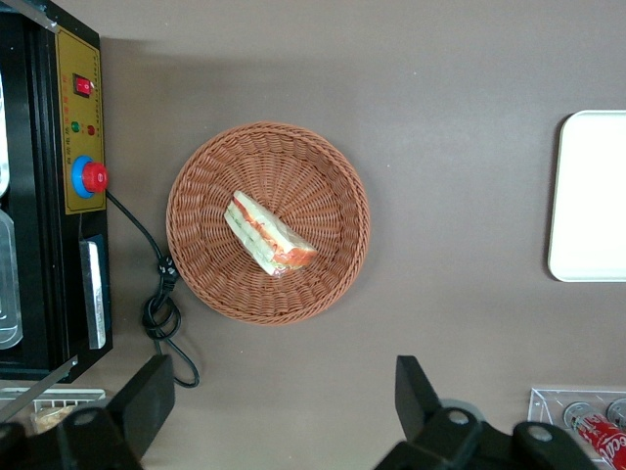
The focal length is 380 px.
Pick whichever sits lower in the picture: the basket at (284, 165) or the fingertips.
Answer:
the fingertips
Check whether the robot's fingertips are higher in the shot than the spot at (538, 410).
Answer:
yes
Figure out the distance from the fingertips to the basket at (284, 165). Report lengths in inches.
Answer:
17 inches
